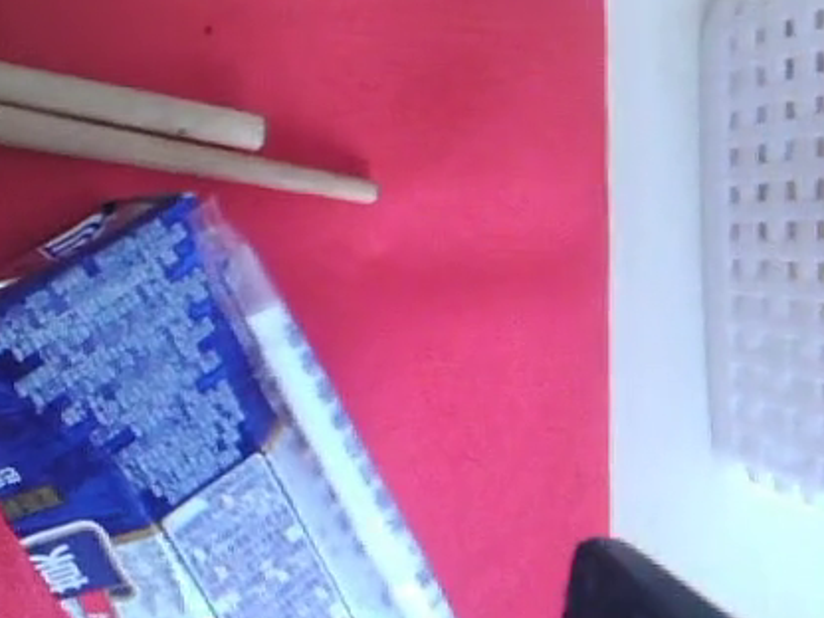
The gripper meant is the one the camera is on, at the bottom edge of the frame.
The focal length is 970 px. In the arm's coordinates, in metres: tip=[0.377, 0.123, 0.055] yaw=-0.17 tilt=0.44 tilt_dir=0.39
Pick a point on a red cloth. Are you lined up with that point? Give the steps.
Red cloth: at (418, 42)
Going straight down, the gripper lands at: (217, 549)
Gap right in the image ≈ 0.060 m
Gap up in the image ≈ 0.083 m
Image right, in the arm's axes = (cos(yaw), sin(yaw)) = (cos(-0.17), sin(-0.17)) = (0.986, -0.169)
Image up, in the arm's axes = (-sin(yaw), cos(yaw)) = (0.169, 0.986)
Move = gap right × image right + gap up × image up = 0.060 × (0.986, -0.169) + 0.083 × (0.169, 0.986) = (0.073, 0.072) m
Goal = tip + move = (0.377, 0.123) + (0.073, 0.072) = (0.450, 0.195) m
Length of the move = √(0.073² + 0.072²) = 0.103 m
Lined up (within 0.02 m)? 0.103 ≥ 0.02, so no
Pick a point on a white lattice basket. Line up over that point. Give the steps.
White lattice basket: at (807, 42)
Going straight down, the gripper lands at: (217, 549)
Gap right in the image ≈ 0.143 m
Gap up in the image ≈ 0.087 m
Image right, in the arm's axes = (cos(yaw), sin(yaw)) = (cos(-0.17), sin(-0.17)) = (0.986, -0.169)
Image up, in the arm's axes = (-sin(yaw), cos(yaw)) = (0.169, 0.986)
Move = gap right × image right + gap up × image up = 0.143 × (0.986, -0.169) + 0.087 × (0.169, 0.986) = (0.156, 0.062) m
Goal = tip + move = (0.377, 0.123) + (0.156, 0.062) = (0.533, 0.185) m
Length of the move = √(0.156² + 0.062²) = 0.168 m
Lined up to begin with (within 0.02 m)? 0.168 ≥ 0.02, so no
